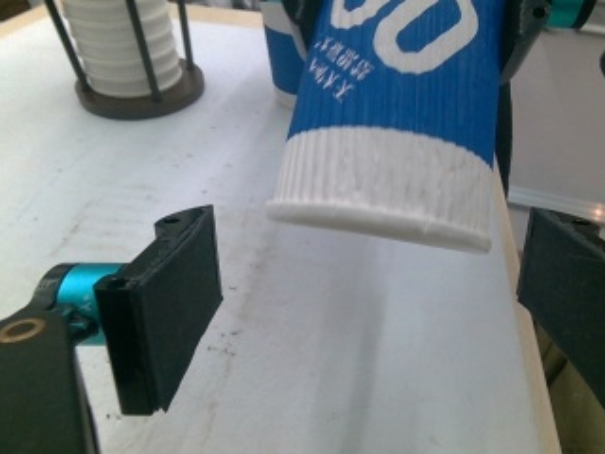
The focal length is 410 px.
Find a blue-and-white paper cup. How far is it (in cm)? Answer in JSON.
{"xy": [390, 156], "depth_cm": 9.5}
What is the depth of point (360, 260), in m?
0.243
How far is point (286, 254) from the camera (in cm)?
24.3
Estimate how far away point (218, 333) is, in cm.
20.4
